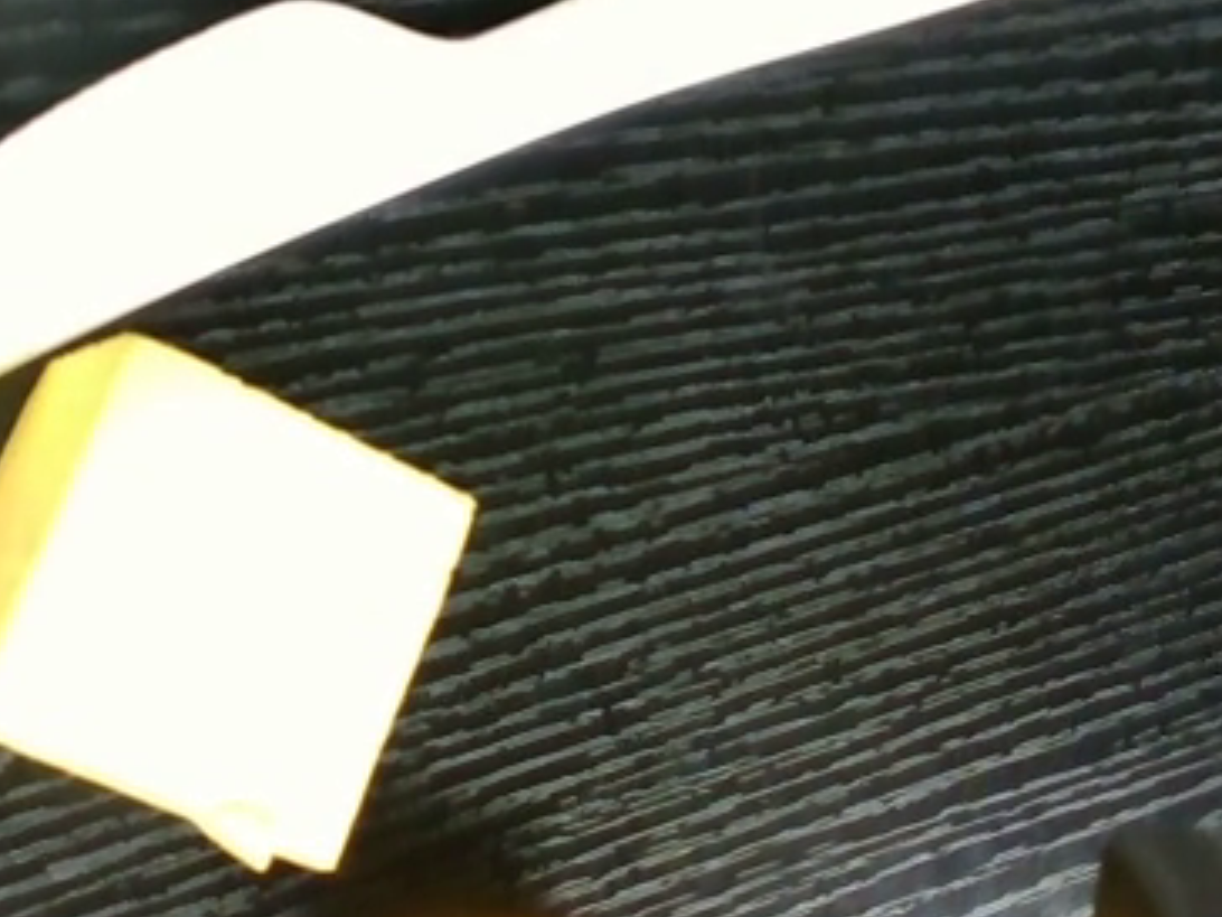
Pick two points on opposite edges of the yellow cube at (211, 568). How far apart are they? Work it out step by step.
Actual span ≈ 3.5 cm
Edge pixels: (109, 783), (288, 407)
Apparent span = sqrt((288 - 109)^2 + (783 - 407)^2) = 416 px
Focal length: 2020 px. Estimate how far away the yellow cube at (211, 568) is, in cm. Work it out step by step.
Depth = focal length * actual span / apparent span = 2020 * 3.5 / 416 = 17.0 cm
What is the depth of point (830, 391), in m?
0.242
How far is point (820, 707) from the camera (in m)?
0.238
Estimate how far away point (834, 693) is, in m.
0.239
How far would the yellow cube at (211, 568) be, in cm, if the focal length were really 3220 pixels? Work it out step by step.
Depth = focal length * actual span / apparent span = 3220 * 3.5 / 416 = 27.1 cm
